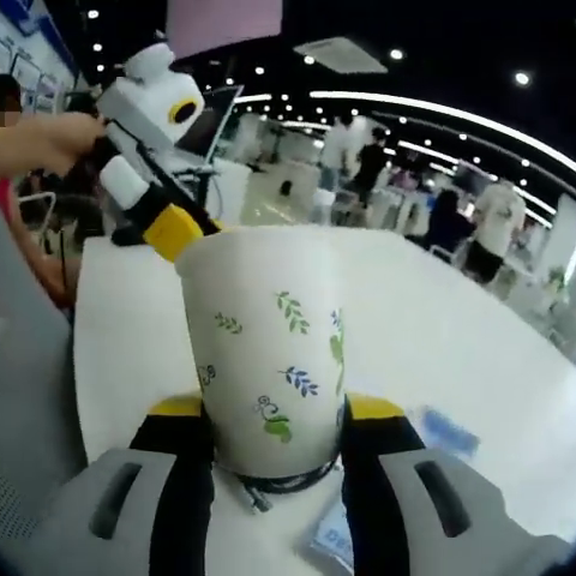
How wide must the gripper open to fit around the paper cup at pixel (261, 287) (mm)?
~52 mm.
